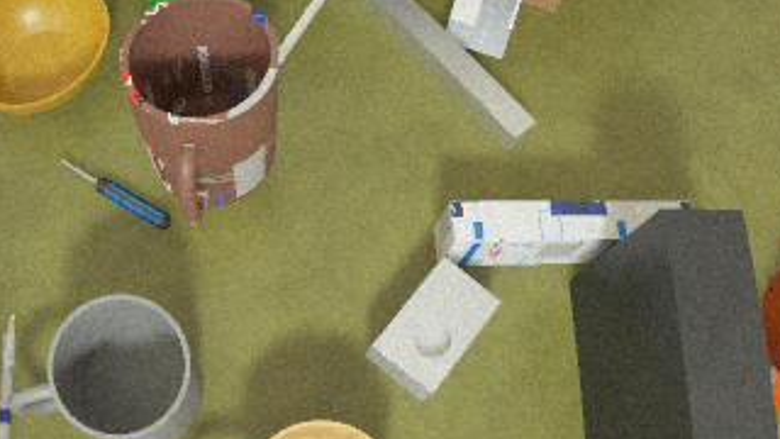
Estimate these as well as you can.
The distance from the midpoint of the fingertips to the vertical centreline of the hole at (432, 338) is 0.131m.
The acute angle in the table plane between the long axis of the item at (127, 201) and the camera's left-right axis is 28°.
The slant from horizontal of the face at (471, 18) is 42°.
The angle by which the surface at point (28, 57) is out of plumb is 89°.
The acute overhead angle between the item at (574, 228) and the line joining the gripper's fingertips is 3°.
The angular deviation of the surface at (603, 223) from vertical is 90°.
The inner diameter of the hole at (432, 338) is 0.024m.
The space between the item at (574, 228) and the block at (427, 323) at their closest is 0.005m.
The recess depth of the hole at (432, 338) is 0.008m.
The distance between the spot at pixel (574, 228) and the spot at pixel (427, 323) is 0.113m.
